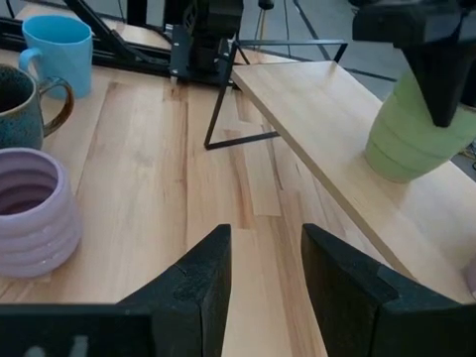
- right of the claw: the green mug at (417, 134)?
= yes
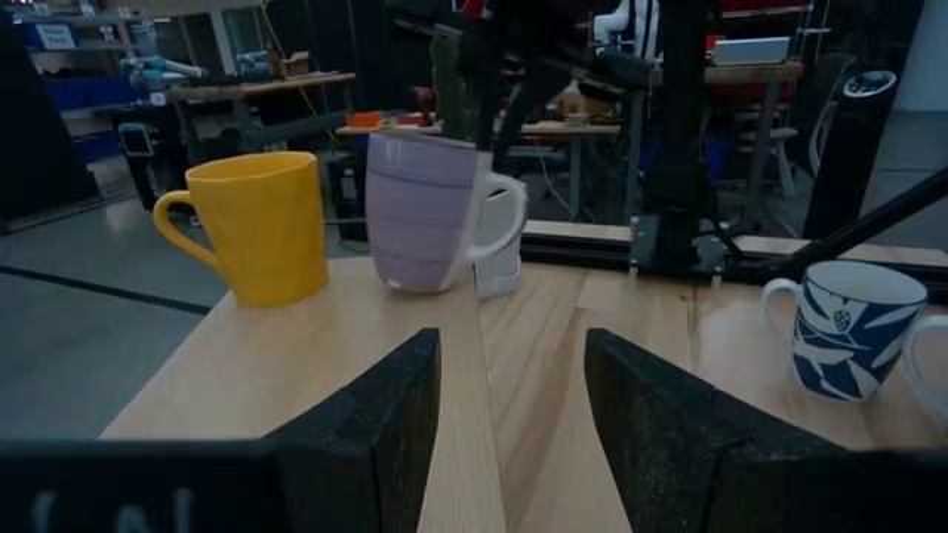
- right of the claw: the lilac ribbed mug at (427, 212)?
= no
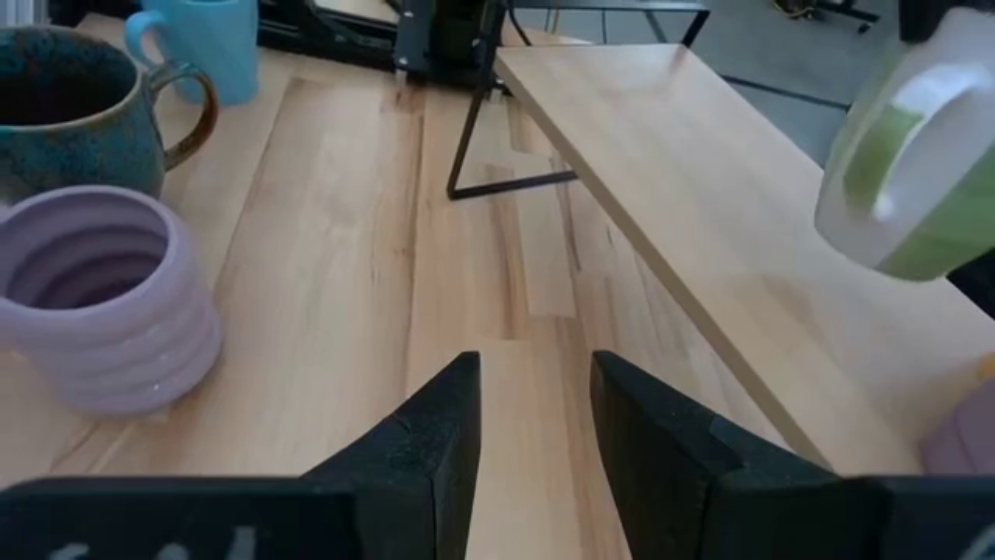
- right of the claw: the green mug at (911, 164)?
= yes
